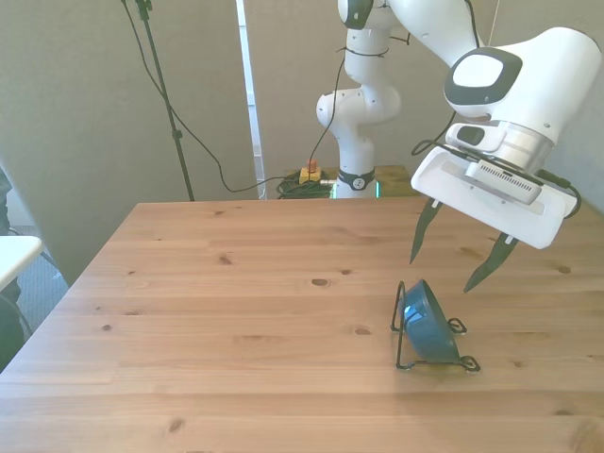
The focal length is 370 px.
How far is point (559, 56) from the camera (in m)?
0.440
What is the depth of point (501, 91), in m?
0.476
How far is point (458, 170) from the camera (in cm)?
50.5
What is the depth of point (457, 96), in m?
0.521
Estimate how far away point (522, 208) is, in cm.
48.4
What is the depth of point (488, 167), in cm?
48.5
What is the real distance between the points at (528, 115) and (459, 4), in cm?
28.5
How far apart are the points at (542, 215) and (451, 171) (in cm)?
12.6
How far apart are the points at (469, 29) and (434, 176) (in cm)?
31.4
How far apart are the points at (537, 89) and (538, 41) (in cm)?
7.0
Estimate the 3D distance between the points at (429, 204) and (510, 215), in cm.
10.2
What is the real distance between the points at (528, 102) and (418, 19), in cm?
27.9
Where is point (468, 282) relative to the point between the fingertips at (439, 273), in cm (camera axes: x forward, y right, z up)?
-1.4, 3.6, -1.2
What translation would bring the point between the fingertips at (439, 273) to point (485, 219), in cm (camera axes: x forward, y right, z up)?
-3.9, 4.8, 7.8
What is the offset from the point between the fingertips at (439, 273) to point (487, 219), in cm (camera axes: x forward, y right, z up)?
-4.0, 5.0, 7.8
